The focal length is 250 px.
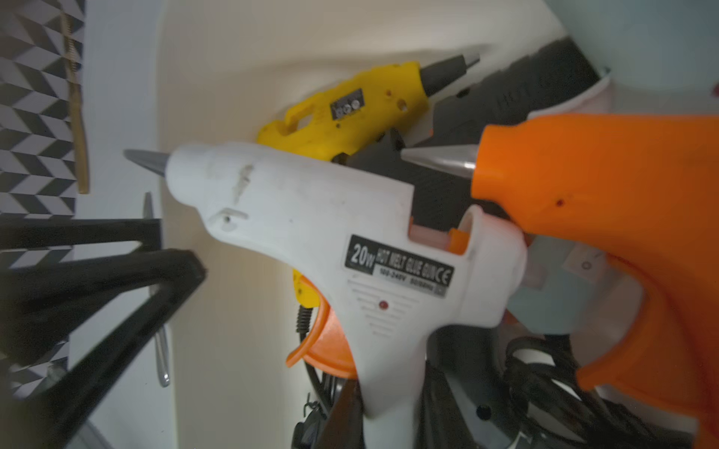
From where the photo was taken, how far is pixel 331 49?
13.2cm

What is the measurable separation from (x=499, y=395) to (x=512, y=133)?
0.10 m

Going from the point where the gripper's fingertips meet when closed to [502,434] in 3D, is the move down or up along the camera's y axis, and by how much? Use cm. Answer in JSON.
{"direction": "down", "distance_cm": 2.6}

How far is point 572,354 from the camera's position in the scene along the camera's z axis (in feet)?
0.31

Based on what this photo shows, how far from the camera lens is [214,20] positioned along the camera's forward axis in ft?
0.38

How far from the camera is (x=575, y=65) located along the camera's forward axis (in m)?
0.08

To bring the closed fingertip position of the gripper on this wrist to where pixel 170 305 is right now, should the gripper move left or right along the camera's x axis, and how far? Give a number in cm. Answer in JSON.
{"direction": "left", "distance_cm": 8.4}

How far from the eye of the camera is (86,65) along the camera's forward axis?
0.31 meters

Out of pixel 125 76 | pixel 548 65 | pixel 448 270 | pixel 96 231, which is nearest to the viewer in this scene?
pixel 448 270

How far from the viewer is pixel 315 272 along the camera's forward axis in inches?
2.73

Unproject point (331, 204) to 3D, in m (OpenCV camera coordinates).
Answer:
(-0.008, -0.006, 0.066)

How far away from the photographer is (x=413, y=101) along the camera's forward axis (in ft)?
0.38

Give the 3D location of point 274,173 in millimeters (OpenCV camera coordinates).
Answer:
(-24, -14, 68)

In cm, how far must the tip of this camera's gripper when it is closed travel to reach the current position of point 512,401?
5.7

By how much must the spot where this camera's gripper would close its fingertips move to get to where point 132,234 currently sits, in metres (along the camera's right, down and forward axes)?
(-0.120, -0.048, 0.030)

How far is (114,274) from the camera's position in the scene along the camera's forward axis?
0.09 meters

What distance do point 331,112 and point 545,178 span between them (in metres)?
0.10

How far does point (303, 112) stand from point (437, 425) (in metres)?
0.14

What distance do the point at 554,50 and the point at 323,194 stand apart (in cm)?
8.9

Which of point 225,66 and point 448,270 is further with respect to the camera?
point 225,66

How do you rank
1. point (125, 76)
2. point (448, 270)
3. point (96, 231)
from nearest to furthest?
1. point (448, 270)
2. point (96, 231)
3. point (125, 76)

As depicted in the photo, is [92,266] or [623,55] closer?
[623,55]

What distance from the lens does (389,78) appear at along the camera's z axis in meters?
0.12

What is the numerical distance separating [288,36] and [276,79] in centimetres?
2.2

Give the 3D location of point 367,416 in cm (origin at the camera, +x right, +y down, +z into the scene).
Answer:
(0.1, 5.2, 7.4)

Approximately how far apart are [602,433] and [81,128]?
54.2 centimetres

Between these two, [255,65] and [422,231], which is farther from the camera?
[255,65]
